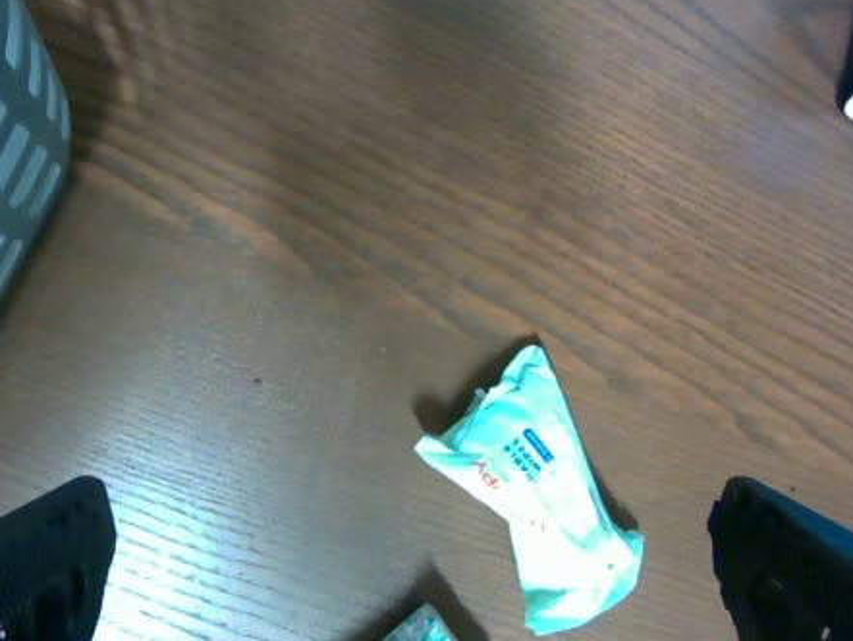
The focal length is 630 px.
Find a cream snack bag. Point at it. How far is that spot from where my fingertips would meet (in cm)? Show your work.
Where the fingertips would meet: pixel (399, 515), depth ≈ 9.5 cm
Cream snack bag: pixel (510, 454), depth ≈ 27.6 cm
Forward = object depth - fingertip depth = 27.6 - 9.5 = 18.1 cm
Right of the fingertips ≈ 4.7 cm
Down from the fingertips ≈ 3.7 cm
Straight-line distance = √(forward² + right² + down²) = √(18.1² + 4.7² + 3.7²) = 19.1 cm
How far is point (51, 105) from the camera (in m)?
0.206
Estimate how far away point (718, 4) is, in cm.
35.7
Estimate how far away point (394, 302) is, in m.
0.306
